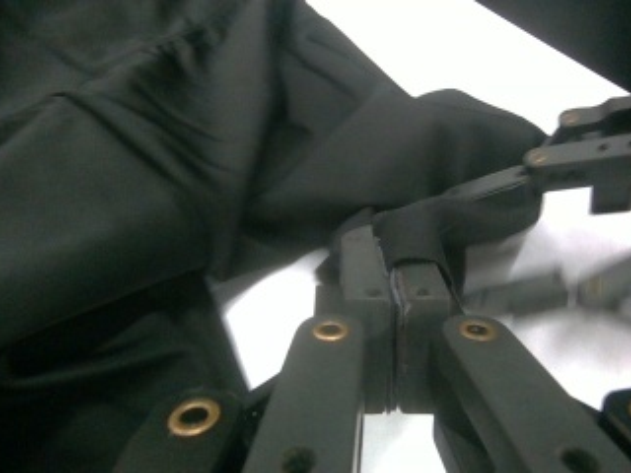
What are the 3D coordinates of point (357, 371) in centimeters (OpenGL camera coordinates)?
(0.6, -2.0, -6.2)

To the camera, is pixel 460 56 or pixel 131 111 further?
pixel 460 56

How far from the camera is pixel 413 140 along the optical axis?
0.577 ft

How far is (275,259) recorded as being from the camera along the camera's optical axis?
173 millimetres

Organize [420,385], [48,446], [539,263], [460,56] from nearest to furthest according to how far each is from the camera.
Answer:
[420,385] → [48,446] → [539,263] → [460,56]

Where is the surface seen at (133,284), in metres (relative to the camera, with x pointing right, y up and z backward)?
(-0.050, -0.013, -0.121)

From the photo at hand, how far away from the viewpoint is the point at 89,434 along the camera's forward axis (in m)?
0.11

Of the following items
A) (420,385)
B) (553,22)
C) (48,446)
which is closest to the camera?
(420,385)

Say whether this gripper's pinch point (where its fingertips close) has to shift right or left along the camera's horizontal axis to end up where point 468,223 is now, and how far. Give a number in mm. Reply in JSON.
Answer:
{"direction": "right", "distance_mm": 43}

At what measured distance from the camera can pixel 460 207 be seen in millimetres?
160

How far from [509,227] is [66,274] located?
15.7 cm

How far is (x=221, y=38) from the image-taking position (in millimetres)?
239

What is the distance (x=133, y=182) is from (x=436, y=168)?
0.12 meters

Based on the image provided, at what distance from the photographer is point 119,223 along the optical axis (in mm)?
122

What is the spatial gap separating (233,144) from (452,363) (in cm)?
12.4

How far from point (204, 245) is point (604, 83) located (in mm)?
408

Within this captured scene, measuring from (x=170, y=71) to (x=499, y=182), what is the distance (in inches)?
6.14

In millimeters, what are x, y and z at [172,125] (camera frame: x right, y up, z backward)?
(-55, 43, -167)

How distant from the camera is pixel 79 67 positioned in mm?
201

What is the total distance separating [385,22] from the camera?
332 mm

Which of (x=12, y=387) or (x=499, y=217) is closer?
(x=12, y=387)

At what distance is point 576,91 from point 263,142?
1.016ft

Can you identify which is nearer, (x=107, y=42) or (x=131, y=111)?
(x=131, y=111)

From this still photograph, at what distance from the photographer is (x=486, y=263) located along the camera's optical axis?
0.21 meters

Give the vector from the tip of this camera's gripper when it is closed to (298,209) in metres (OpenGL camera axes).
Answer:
(-0.022, 0.018, -0.057)

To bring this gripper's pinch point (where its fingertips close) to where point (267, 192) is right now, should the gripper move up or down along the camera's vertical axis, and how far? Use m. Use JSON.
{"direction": "up", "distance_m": 0.025}

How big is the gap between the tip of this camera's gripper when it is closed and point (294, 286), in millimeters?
65
